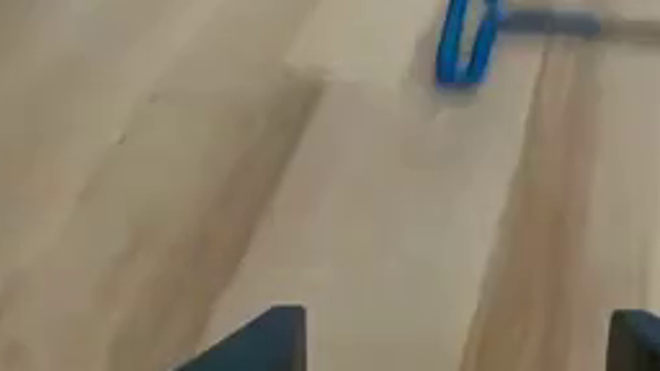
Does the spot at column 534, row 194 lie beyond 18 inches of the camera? no
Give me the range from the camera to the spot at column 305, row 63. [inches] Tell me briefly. The camera is 11.6 inches from the spot at column 305, row 63.
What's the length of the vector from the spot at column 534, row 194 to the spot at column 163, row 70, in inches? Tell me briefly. About 5.4 inches.
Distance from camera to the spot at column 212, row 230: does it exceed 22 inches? no
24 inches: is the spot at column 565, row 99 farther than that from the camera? no
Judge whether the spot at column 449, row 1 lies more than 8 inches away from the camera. yes
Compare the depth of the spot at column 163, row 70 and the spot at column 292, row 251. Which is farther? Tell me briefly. That's the spot at column 163, row 70.
